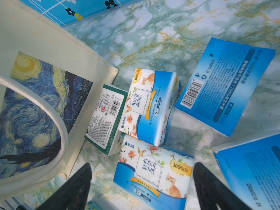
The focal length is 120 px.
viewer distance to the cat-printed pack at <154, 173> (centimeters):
20.0
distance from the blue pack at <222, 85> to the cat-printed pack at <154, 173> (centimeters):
17.0
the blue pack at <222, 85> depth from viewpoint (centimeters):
18.1
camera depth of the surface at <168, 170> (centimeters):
19.2
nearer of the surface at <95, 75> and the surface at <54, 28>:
surface at <54, 28>
